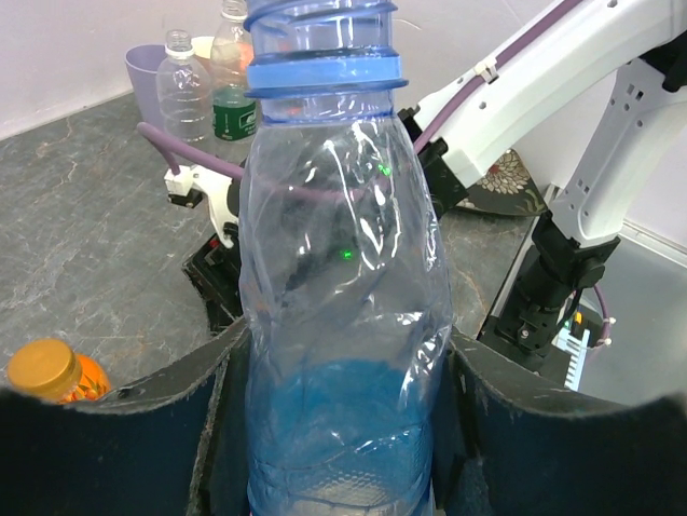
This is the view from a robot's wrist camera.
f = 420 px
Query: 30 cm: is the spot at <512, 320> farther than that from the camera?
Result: Yes
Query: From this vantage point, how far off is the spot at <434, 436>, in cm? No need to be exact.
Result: 9 cm
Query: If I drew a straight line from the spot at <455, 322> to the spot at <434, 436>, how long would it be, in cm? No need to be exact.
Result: 47 cm
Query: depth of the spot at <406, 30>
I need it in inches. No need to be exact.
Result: 31 in
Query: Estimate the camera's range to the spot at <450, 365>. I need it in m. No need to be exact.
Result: 0.09 m
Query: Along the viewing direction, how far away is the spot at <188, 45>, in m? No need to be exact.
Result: 0.48 m
